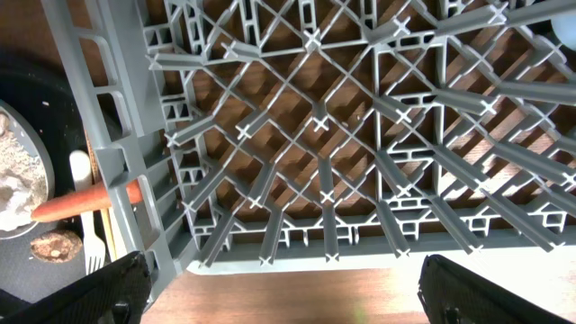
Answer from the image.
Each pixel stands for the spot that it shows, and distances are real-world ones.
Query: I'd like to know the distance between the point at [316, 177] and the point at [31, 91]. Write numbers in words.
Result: thirty-two centimetres
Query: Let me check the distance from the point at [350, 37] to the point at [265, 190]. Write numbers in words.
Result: fifteen centimetres
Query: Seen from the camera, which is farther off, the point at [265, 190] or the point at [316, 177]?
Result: the point at [316, 177]
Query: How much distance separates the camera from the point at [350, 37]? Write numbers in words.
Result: twenty-five centimetres
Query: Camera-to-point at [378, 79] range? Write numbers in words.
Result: twenty-six centimetres
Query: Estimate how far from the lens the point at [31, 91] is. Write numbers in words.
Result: thirty-one centimetres
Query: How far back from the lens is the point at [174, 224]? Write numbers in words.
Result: thirty centimetres
